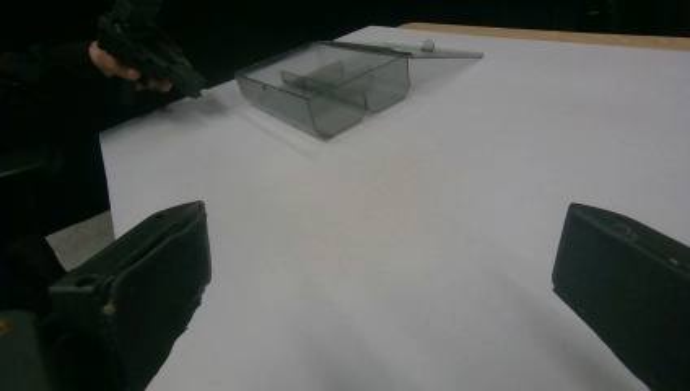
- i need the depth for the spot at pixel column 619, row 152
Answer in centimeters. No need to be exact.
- 23 cm
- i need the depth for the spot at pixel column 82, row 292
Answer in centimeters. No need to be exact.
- 5 cm
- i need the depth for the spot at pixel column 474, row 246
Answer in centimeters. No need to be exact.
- 20 cm
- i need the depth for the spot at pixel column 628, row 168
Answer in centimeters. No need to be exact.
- 22 cm
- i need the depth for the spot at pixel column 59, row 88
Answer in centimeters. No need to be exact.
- 45 cm
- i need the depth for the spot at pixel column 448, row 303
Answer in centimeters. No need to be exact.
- 17 cm
